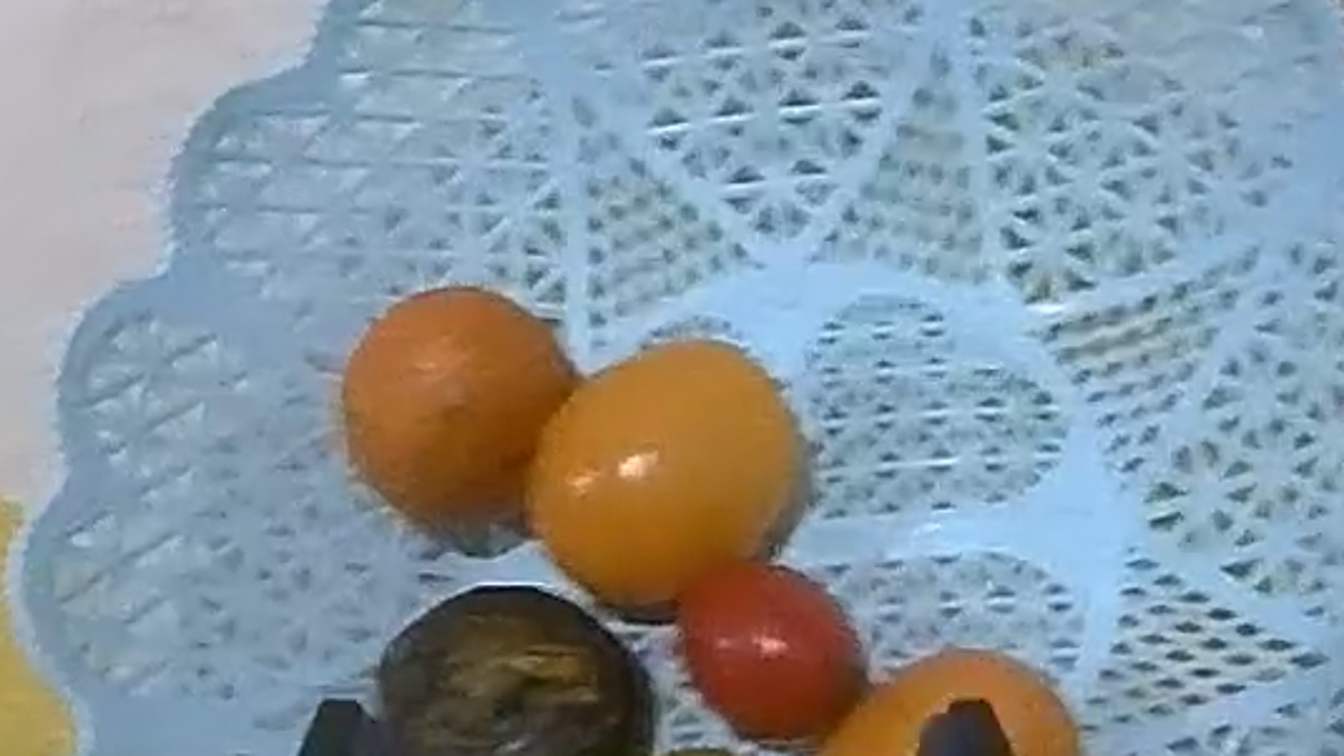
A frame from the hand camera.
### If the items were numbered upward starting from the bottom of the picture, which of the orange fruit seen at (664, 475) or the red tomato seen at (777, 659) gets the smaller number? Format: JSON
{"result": "the red tomato"}

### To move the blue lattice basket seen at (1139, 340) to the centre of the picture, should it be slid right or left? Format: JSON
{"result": "left"}

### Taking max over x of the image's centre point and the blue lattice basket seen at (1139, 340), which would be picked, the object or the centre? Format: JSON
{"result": "the object"}

